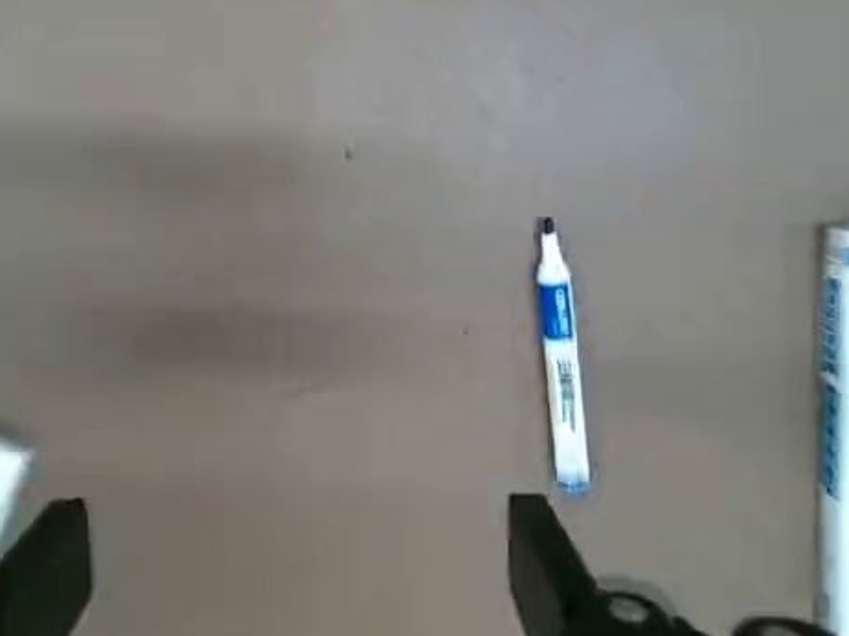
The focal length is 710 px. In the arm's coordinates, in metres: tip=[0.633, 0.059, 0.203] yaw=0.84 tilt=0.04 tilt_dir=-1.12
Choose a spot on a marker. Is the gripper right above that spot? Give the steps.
Marker: at (555, 293)
Where the gripper would land: (333, 301)
Offset right in the image: about 0.106 m
Offset up in the image: about 0.005 m
Image right, in the arm's axes = (cos(yaw), sin(yaw)) = (cos(0.84), sin(0.84)) = (0.667, 0.745)
Image up, in the arm's axes = (-sin(yaw), cos(yaw)) = (-0.745, 0.667)
Move = offset right * image right + offset up * image up = 0.106 * (0.667, 0.745) + 0.005 * (-0.745, 0.667) = (0.067, 0.082) m
New position = tip + move = (0.633, 0.059) + (0.067, 0.082) = (0.700, 0.141) m
Distance to move = sqrt(0.067^2 + 0.082^2) = 0.106 m
Lined up (within 0.02 m)? 0.106 >= 0.02, so no
